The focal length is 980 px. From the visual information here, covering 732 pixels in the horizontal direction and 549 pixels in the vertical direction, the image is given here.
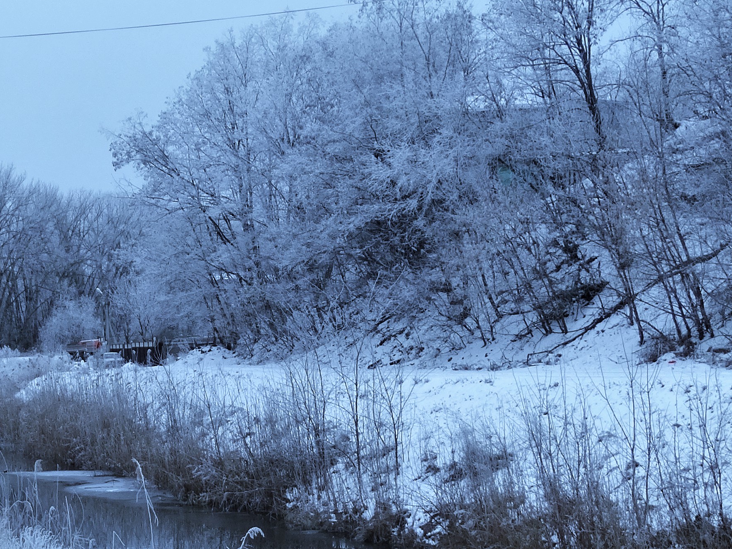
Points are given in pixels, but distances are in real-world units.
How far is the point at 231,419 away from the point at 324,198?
16.3 m

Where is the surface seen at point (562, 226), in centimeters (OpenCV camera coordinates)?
(515, -126, 2870)

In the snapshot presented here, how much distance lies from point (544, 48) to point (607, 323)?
883cm

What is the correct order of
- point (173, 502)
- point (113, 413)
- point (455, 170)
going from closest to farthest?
point (173, 502) < point (113, 413) < point (455, 170)

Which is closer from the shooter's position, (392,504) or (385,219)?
(392,504)

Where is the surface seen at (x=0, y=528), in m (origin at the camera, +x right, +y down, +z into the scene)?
(-4.40, 3.08, 11.14)

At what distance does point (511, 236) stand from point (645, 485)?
55.8 feet

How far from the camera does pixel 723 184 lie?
70.9ft

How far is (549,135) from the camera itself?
2976cm

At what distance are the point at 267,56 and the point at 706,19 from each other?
16.7 meters

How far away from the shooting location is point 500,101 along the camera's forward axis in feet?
104

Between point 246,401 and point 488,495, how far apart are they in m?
7.15

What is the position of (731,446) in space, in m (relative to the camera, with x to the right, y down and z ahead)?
(3.69, 1.81, 11.12)

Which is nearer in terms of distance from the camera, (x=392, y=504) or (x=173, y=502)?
(x=392, y=504)

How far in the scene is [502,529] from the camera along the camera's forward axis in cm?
1211

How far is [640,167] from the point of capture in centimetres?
2184

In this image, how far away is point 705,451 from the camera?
1079 centimetres

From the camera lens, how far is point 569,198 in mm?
25631

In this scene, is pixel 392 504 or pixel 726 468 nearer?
pixel 726 468

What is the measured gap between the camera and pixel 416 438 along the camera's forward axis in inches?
597

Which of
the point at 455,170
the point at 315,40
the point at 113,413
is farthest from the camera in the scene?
the point at 315,40

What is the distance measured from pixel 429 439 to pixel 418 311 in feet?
58.9

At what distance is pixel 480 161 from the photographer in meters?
30.2
